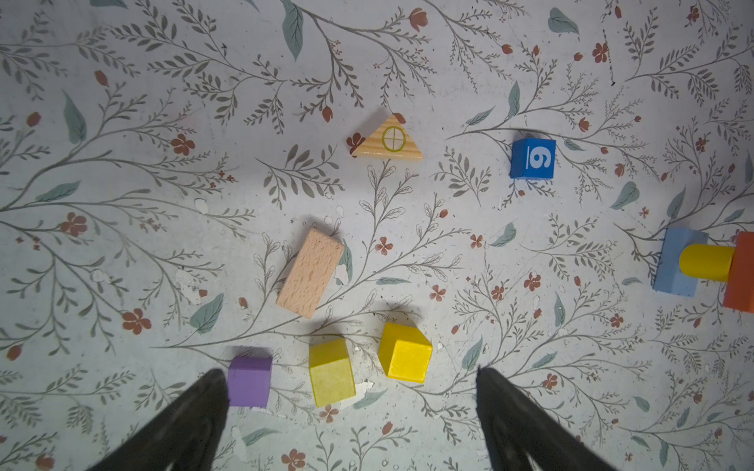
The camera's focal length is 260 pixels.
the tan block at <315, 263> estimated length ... 5.9 centimeters
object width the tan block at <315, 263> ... 2.8 centimeters
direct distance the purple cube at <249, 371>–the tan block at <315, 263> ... 8.9 centimeters
